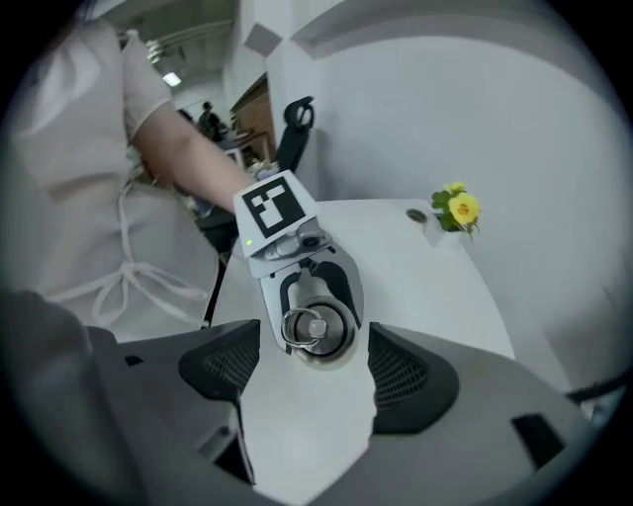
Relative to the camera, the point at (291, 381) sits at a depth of 7.0 in.
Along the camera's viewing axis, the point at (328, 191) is 44.6 in out.
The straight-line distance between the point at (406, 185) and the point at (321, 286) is 23.4 in.
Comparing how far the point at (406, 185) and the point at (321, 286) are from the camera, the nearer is the point at (321, 286).
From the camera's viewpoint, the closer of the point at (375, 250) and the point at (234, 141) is the point at (375, 250).
